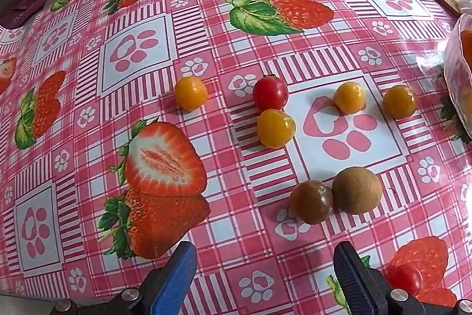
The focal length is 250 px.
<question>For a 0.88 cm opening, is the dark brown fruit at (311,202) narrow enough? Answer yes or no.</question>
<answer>no</answer>
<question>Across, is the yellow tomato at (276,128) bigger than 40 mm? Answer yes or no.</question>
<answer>no</answer>
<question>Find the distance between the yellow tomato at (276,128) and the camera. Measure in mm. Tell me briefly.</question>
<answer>The camera is separated from the yellow tomato at (276,128) by 131 mm.</answer>
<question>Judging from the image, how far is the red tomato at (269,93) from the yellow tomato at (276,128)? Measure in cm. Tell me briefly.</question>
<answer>distance from the red tomato at (269,93) to the yellow tomato at (276,128) is roughly 2.3 cm</answer>
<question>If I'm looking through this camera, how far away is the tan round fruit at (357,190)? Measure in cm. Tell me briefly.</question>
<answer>Measured from the camera, the tan round fruit at (357,190) is 11.6 cm away.</answer>
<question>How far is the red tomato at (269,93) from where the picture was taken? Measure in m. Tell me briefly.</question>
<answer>From the lens, the red tomato at (269,93) is about 0.136 m away.</answer>
